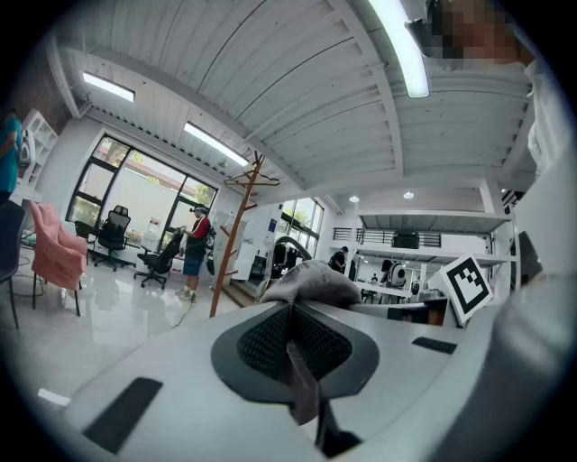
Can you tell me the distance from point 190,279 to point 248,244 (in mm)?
1856

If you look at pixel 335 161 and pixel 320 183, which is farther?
pixel 320 183

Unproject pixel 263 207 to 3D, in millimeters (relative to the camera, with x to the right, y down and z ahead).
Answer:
(-826, -818, 4642)

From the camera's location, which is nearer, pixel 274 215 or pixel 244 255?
pixel 244 255

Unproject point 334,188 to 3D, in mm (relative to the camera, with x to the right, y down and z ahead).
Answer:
(935, -855, 2528)

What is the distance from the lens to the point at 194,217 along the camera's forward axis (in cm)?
332.2

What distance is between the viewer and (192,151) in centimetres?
253.9

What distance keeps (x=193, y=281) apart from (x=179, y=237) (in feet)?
2.628

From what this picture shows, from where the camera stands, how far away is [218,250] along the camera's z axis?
10.305 feet

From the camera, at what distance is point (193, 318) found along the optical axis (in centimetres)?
144.6

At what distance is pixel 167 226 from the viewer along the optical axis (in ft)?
9.110

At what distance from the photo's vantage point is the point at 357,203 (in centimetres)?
163.2

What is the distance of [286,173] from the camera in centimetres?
256.6

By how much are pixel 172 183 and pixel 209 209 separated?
4.026 feet

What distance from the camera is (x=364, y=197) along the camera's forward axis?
6796 mm

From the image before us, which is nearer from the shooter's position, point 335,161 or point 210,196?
point 335,161

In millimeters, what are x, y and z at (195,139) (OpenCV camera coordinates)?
(-1892, -1893, 2155)

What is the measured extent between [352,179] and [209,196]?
3720mm

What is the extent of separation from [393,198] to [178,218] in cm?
884.8

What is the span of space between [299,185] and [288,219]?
2.884 metres

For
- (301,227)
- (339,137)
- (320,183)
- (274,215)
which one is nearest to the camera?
(339,137)

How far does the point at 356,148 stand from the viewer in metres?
1.765

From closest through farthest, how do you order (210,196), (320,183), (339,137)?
(339,137) < (320,183) < (210,196)
